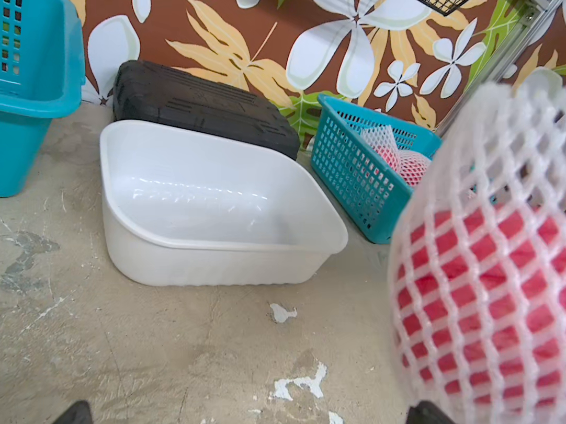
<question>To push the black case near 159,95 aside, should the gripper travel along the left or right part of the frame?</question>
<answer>Left.</answer>
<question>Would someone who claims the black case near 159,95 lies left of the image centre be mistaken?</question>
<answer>No.</answer>
